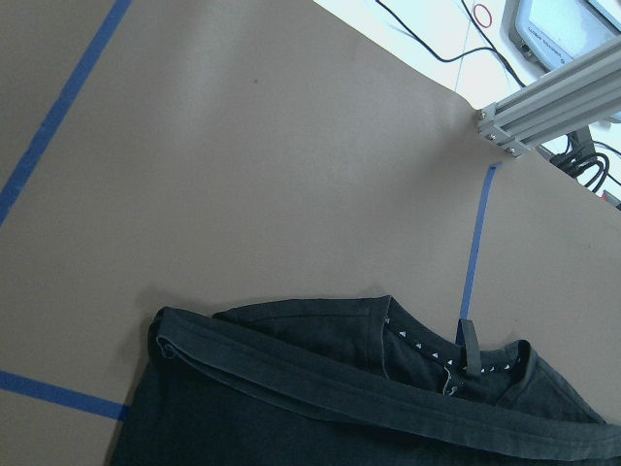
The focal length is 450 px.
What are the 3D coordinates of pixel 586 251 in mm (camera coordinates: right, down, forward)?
(347, 21, 567)

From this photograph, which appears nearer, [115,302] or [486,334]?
[115,302]

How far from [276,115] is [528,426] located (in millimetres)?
395

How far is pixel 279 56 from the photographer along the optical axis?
1.368 feet

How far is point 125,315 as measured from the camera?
0.317 metres

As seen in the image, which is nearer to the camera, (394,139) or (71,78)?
(71,78)

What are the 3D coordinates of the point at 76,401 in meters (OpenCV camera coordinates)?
(-0.153, 0.108, 0.293)

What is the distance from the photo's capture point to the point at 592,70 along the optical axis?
0.401 meters

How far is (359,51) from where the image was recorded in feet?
1.514

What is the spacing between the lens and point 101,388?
0.988 feet

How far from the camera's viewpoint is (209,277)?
349mm

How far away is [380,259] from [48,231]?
27.2 cm

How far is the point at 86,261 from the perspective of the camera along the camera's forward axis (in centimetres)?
31.2

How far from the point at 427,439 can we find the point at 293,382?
14.1 centimetres

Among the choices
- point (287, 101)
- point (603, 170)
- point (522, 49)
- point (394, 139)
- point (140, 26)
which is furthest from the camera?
point (522, 49)

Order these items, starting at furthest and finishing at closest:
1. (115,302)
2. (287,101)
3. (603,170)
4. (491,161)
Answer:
(603,170), (491,161), (287,101), (115,302)

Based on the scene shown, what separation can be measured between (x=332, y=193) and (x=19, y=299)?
25.5cm

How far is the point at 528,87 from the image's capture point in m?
0.464

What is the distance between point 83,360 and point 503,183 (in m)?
0.456

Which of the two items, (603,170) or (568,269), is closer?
(568,269)

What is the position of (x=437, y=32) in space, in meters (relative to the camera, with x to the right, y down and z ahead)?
(0.190, -0.306, 0.679)

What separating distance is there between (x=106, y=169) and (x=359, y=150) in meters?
0.227

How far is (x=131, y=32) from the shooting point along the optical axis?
0.358 metres
